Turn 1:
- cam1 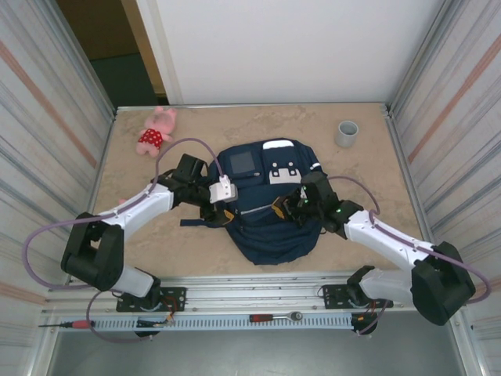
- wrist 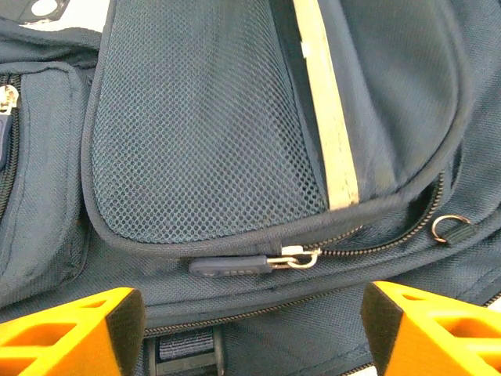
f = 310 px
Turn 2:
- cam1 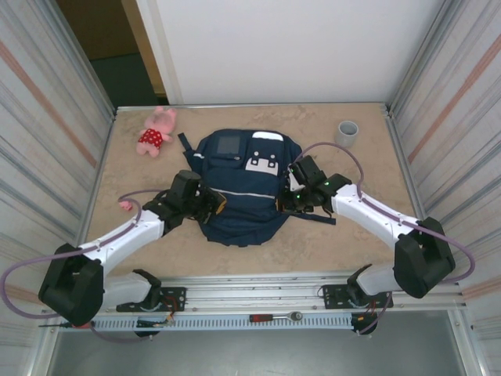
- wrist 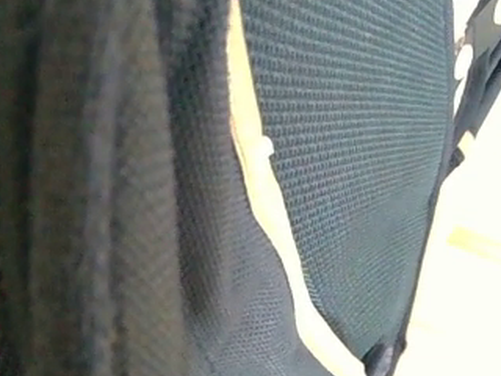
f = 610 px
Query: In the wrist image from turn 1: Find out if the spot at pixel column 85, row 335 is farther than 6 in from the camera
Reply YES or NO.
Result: NO
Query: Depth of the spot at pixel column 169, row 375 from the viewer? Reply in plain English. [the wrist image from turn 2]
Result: Roughly 2.2 in from the viewpoint.
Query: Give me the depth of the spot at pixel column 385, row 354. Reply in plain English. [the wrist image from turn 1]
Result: 3.2 in or so.
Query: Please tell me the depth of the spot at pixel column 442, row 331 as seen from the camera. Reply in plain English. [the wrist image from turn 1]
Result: 2.4 in from the camera.
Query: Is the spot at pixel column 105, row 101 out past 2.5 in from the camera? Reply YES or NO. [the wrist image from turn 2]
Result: NO
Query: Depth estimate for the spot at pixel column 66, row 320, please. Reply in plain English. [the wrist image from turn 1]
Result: The camera is 2.8 in from the spot at pixel column 66, row 320.
